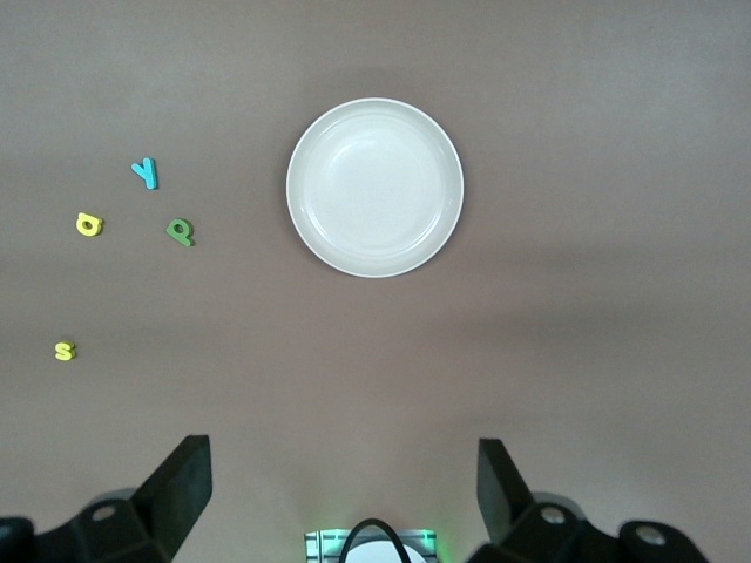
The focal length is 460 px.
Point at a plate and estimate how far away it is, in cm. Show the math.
Pixel: (373, 175)
Opposite edges: (374, 99), (374, 277)
Span in pixels = 277 - 99 = 178 px
Actual span ~ 19.8 cm
Distance from the camera = focal length * actual span / span in pixels = 460 * 19.8 / 178 = 51.2 cm
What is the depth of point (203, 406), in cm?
61.2
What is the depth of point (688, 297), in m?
0.572
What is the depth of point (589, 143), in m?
0.517
